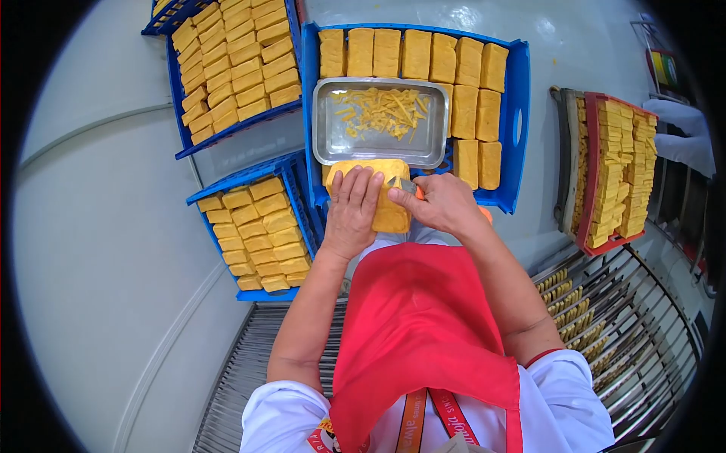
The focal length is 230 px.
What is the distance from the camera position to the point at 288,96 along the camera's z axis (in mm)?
662

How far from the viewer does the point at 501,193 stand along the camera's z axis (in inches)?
23.06

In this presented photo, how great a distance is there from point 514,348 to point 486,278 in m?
0.118

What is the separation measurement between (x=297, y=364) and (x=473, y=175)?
583mm

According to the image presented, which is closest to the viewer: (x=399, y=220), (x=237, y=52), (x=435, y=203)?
(x=435, y=203)

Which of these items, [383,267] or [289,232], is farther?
[289,232]

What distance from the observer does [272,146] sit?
3.140ft

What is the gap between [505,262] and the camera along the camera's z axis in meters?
0.281

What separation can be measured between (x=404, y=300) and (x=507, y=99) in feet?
1.981

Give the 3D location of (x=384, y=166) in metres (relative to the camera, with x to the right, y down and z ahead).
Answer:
(0.025, -0.106, 0.360)

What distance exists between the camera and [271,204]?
2.533ft

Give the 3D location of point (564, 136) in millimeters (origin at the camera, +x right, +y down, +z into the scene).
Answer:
(950, -472, 750)

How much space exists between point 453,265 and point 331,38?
25.49 inches

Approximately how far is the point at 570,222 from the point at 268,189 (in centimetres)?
138.7

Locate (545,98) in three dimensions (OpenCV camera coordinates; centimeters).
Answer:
(83.3, -63.6, 71.1)

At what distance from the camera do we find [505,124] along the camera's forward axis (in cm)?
52.1

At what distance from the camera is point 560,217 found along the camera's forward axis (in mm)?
931

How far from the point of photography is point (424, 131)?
0.513 m

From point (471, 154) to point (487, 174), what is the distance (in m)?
0.073

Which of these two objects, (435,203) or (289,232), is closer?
(435,203)

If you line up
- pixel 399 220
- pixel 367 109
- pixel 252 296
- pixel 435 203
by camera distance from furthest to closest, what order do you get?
1. pixel 252 296
2. pixel 367 109
3. pixel 399 220
4. pixel 435 203

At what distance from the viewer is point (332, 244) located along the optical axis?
1.269 feet

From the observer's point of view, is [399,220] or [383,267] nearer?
[399,220]
